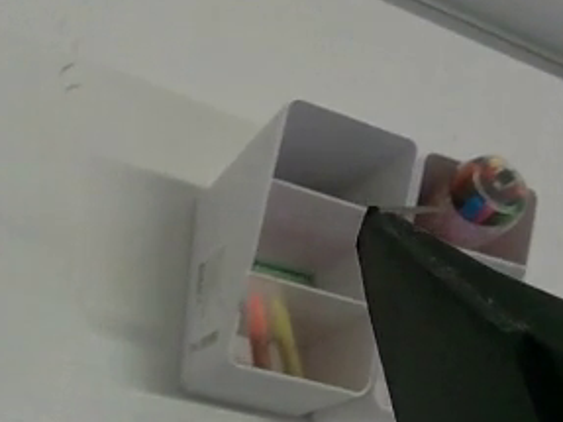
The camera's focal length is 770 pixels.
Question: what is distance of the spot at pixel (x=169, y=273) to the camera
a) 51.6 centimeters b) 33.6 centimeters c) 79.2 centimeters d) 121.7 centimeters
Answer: a

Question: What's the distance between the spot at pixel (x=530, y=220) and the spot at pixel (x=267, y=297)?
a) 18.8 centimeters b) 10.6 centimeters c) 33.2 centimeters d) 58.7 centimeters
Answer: a

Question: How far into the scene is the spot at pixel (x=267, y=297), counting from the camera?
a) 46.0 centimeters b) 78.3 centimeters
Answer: a

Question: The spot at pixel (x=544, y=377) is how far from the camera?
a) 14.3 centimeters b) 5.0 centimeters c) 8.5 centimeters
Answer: c

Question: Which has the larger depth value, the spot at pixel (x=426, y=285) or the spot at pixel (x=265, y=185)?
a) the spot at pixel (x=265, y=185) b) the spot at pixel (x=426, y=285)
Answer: a

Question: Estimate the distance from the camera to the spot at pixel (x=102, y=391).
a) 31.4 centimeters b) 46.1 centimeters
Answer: b

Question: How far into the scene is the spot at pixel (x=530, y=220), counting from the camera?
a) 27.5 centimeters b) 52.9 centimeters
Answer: b

